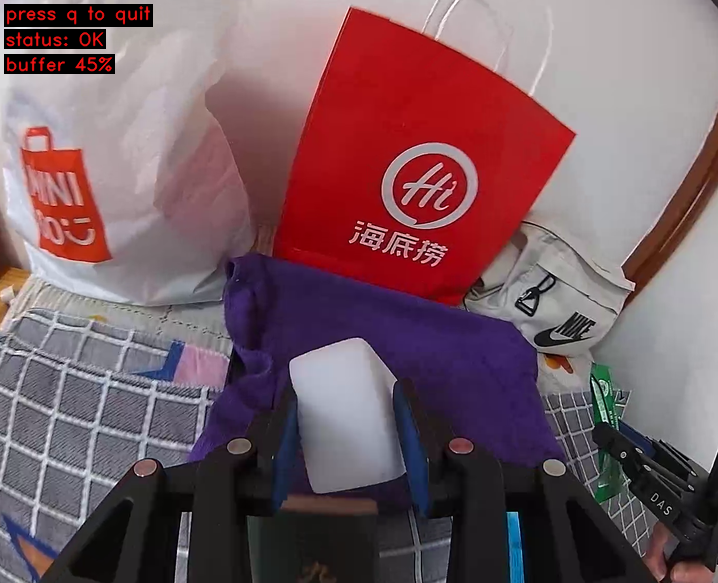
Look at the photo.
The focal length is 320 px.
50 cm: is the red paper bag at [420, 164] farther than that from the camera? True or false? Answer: false
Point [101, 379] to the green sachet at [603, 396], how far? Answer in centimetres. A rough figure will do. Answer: 41
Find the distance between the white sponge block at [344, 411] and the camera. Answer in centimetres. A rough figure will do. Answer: 10
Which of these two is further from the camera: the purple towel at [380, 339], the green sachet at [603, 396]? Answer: purple towel
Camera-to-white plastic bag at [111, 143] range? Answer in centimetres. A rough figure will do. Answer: 12
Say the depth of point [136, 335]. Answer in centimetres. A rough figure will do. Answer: 22
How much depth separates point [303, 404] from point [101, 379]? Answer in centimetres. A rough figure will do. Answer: 7
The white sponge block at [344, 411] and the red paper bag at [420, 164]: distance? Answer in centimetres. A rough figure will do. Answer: 21
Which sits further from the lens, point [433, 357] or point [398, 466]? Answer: point [433, 357]
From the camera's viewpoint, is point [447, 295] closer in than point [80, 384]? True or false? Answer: false
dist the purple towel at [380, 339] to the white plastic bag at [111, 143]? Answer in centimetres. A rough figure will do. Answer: 29
